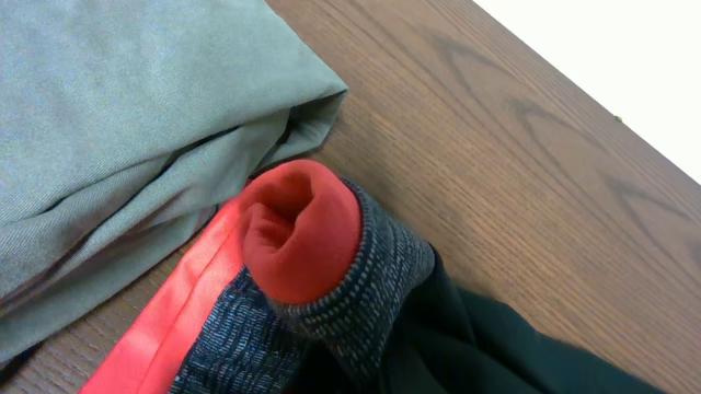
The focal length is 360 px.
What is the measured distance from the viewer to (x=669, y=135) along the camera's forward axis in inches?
13.71

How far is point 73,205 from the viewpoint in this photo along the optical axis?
0.285ft

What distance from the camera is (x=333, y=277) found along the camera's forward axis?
69mm

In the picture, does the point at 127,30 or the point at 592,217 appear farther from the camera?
the point at 592,217

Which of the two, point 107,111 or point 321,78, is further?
point 321,78

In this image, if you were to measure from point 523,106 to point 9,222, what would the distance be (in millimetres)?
331

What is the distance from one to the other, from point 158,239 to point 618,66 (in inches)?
15.83

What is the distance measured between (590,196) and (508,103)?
102mm

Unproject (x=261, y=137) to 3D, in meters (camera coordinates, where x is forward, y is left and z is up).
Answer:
(0.137, 0.036, 0.023)

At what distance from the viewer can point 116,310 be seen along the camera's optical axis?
0.449 feet

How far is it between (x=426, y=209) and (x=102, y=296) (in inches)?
6.57

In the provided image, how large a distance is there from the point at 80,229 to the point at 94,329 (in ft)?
0.219

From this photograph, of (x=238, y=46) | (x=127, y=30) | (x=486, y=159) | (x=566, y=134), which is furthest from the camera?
(x=566, y=134)

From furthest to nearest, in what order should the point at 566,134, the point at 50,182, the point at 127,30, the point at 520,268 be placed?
the point at 566,134, the point at 520,268, the point at 127,30, the point at 50,182

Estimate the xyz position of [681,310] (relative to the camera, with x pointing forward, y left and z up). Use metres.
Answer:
(0.271, -0.252, -0.086)

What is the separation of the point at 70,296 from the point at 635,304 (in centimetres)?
33.2

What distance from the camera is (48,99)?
0.094 metres

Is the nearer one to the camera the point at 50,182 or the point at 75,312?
the point at 50,182

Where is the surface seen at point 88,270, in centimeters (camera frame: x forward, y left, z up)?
(11.9, 9.0, -2.5)

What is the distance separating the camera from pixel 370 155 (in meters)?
0.222

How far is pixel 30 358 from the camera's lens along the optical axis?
12.2 cm

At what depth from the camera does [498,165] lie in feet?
0.863

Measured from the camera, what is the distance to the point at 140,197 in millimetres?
101
